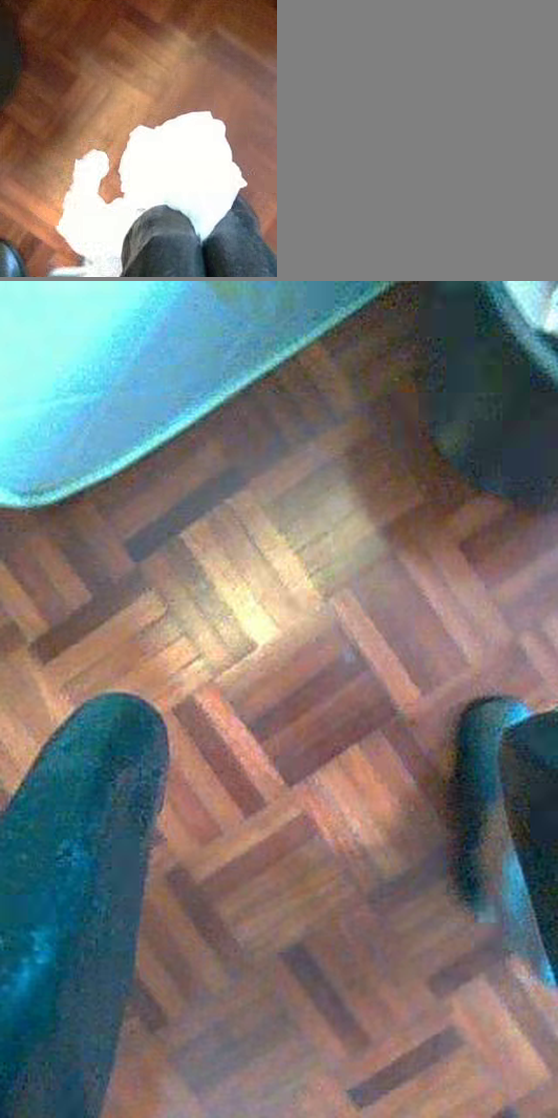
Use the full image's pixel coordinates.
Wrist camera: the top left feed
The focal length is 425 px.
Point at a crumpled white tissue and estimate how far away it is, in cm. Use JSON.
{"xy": [158, 181], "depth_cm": 9.2}
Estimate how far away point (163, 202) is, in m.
0.087
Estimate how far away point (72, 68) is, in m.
0.639
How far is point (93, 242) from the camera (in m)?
0.101
